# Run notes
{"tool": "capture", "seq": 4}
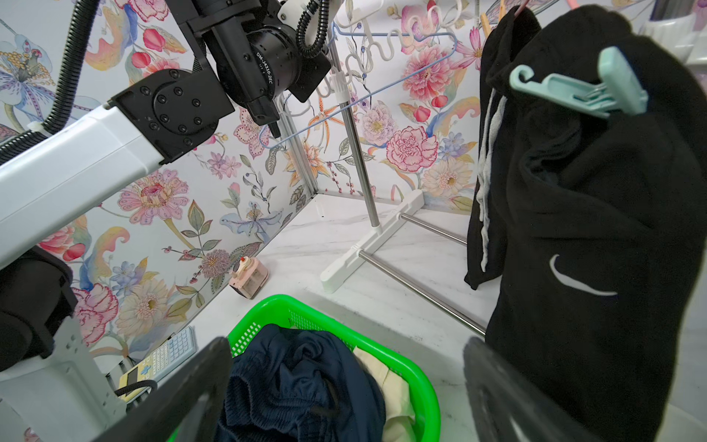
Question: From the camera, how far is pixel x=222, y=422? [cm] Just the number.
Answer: 32.0

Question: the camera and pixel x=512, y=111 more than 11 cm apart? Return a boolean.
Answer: true

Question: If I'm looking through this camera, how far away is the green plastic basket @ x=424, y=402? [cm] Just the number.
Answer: 31.0

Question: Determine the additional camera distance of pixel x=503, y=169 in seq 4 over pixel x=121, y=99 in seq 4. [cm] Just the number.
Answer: 9.6

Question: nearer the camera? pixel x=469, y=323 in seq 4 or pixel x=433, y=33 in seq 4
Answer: pixel x=469, y=323 in seq 4

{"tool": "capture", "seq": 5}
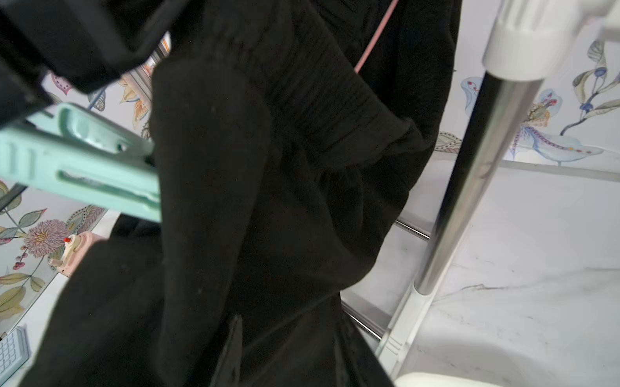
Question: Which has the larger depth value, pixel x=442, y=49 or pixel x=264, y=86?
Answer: pixel x=442, y=49

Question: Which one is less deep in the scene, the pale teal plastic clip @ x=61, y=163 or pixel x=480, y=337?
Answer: pale teal plastic clip @ x=61, y=163

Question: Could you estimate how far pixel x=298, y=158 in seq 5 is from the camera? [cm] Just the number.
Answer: 10.7

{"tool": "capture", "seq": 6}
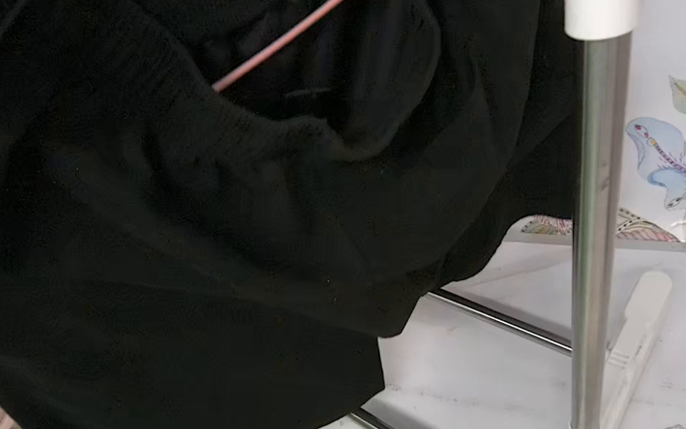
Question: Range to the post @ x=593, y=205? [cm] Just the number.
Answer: 22.4

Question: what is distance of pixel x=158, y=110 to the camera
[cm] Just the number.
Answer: 24.3

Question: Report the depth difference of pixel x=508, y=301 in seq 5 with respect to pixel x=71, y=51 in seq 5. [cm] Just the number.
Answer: 34.8

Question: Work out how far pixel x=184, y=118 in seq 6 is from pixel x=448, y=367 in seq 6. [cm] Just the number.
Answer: 37.4

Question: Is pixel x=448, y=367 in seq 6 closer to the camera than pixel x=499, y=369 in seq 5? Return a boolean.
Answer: false

